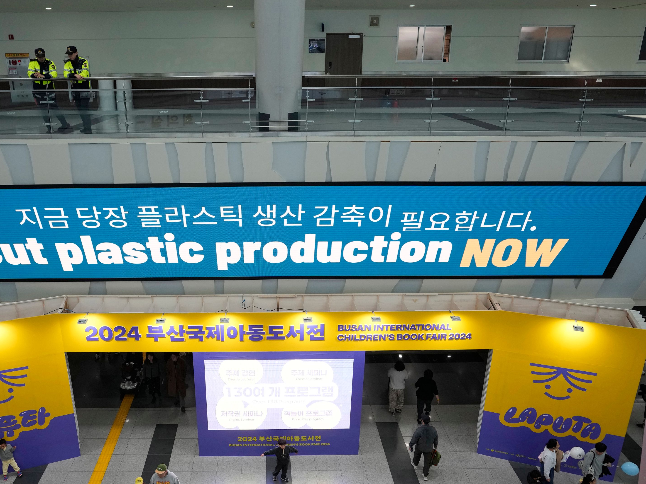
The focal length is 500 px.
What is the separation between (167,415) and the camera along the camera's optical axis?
9.23 meters

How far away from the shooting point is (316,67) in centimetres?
1401

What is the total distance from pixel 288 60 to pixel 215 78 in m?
1.24

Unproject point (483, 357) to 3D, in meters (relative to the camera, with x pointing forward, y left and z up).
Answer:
(11.76, -3.66, -2.66)

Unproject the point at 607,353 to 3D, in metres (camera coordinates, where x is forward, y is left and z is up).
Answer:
(8.00, -4.33, -1.72)

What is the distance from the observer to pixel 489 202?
772cm

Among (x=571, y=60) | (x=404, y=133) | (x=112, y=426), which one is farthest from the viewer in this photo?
(x=571, y=60)

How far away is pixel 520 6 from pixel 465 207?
8.54 metres

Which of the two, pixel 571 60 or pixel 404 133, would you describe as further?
pixel 571 60

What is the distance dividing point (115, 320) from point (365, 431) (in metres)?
4.88

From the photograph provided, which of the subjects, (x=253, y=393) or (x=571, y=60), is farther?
(x=571, y=60)

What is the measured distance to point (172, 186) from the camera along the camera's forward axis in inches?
279

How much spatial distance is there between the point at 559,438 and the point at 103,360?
9293 mm

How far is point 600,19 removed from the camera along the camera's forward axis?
1433 centimetres

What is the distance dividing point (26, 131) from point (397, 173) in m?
5.49

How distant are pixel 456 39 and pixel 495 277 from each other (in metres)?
8.23

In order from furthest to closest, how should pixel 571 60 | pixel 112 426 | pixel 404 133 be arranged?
pixel 571 60, pixel 112 426, pixel 404 133

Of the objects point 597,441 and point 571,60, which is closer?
point 597,441

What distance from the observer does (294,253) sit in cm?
787

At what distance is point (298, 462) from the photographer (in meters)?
8.32

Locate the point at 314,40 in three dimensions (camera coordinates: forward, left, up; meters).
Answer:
(13.82, 0.25, 5.50)

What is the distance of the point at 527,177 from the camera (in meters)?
7.73

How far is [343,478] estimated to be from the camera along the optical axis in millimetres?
7981
